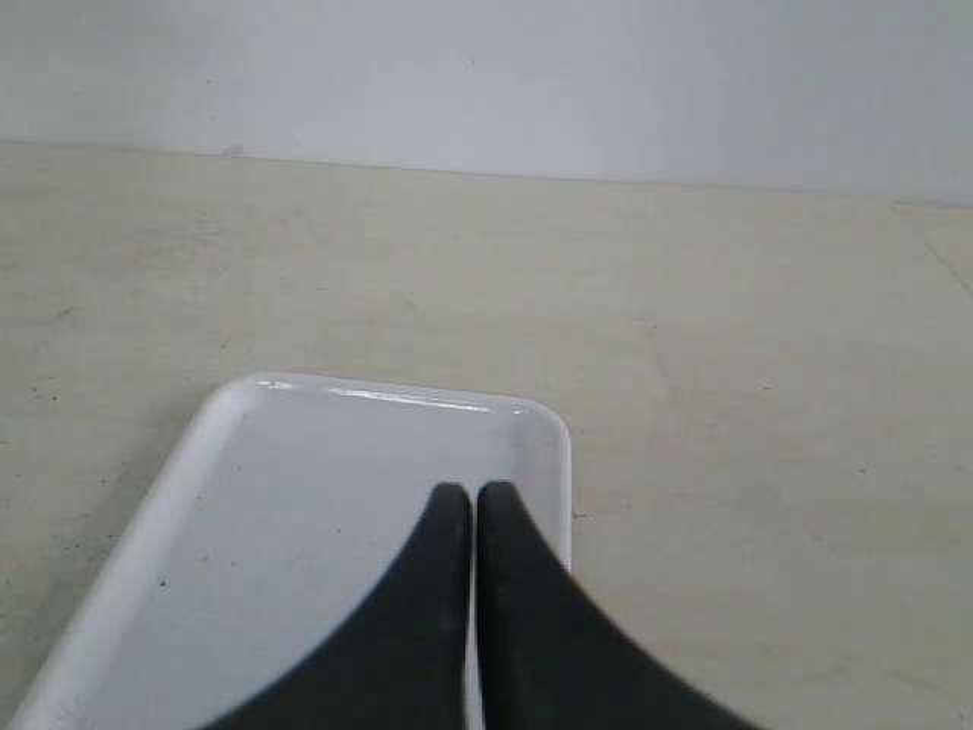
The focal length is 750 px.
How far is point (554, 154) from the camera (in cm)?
65.7
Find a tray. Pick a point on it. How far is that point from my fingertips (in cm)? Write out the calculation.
Where the fingertips would meet: pixel (480, 532), depth ≈ 12.0 cm
Tray: pixel (295, 482), depth ≈ 36.9 cm
Forward = object depth - fingertip depth = 36.9 - 12.0 = 24.9 cm
Right of the fingertips ≈ -9.2 cm
Down from the fingertips ≈ 4.1 cm
Distance = √(forward² + right² + down²) = √(24.9² + (-9.2)² + 4.1²) = 26.9 cm
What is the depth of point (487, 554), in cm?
9.3
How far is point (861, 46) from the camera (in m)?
0.584
